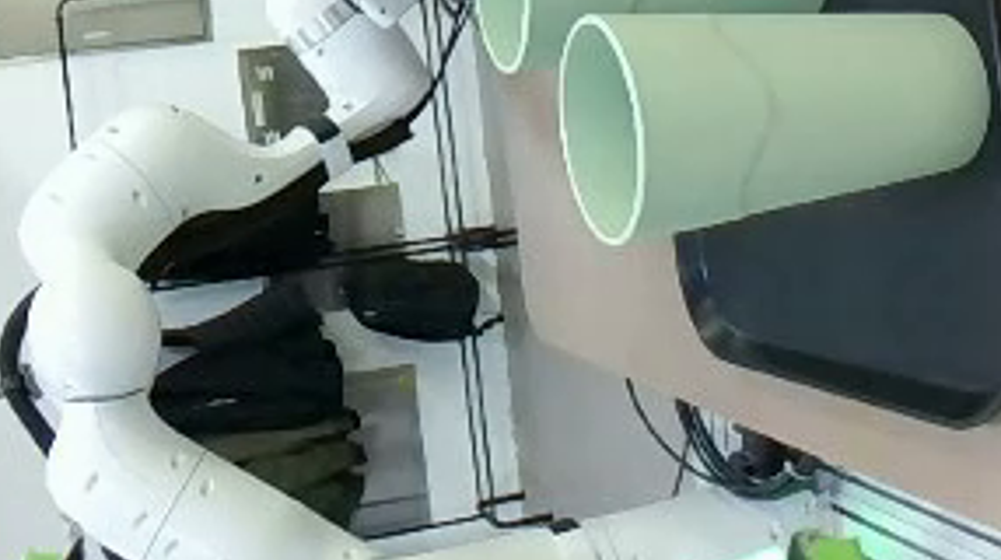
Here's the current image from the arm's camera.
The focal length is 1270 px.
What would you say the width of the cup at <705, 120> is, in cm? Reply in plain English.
The width of the cup at <705, 120> is 7.2 centimeters.

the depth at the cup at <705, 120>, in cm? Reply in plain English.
Along the camera's viewing axis, the cup at <705, 120> is 43.5 centimeters out.

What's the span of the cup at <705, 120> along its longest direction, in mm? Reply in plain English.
Tip to tip, the cup at <705, 120> measures about 172 millimeters.

